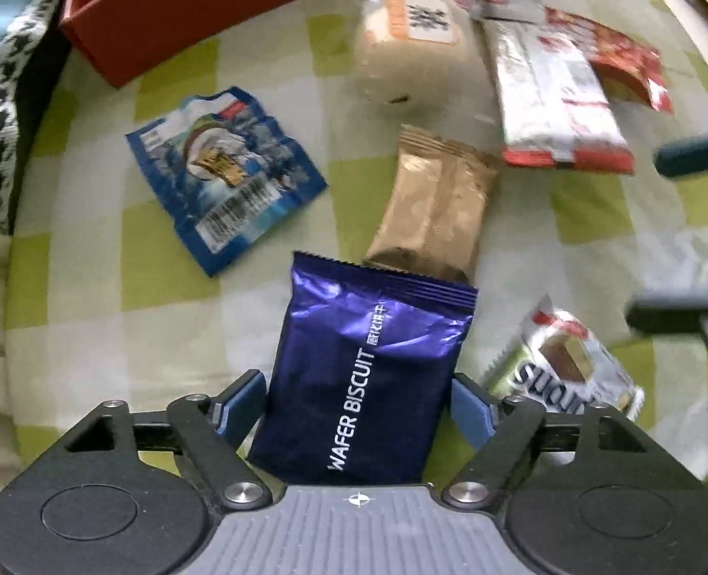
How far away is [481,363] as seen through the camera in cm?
15.7

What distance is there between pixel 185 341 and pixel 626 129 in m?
0.278

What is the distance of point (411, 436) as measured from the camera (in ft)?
0.415

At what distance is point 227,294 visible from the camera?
15.9cm

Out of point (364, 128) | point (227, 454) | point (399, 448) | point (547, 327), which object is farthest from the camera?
point (364, 128)

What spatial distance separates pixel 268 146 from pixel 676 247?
0.773 ft

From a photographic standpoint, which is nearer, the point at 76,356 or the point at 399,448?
the point at 399,448

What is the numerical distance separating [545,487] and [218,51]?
0.242 meters

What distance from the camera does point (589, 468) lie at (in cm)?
6.1

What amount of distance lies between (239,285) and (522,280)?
12.6 cm

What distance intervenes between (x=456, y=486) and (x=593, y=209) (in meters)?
0.178

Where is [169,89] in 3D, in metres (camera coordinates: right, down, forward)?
(-0.104, -0.112, 0.181)

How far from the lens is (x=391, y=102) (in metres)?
0.168

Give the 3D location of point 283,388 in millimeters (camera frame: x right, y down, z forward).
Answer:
(-25, 35, 131)

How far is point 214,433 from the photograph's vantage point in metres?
0.084

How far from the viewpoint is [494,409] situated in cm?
10.1

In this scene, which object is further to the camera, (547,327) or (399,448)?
(547,327)

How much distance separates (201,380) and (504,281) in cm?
14.1

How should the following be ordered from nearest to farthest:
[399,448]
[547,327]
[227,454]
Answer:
[227,454] → [399,448] → [547,327]

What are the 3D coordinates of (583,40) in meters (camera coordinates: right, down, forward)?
(0.139, -0.154, 0.172)

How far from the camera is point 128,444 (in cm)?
7.3

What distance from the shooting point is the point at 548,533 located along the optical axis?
0.046 m

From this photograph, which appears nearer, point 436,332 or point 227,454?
point 227,454
